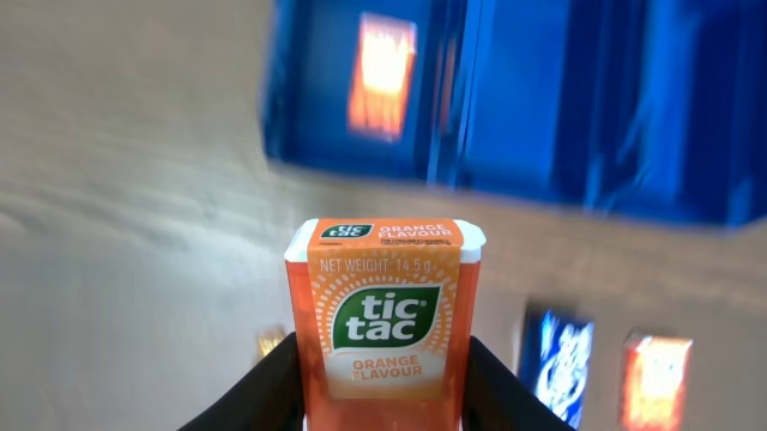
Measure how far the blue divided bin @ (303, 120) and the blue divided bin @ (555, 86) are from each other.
176 mm
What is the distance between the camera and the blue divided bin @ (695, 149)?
267 mm
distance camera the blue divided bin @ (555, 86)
271 mm
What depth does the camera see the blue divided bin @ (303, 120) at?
246 mm
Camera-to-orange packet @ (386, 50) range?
253 mm
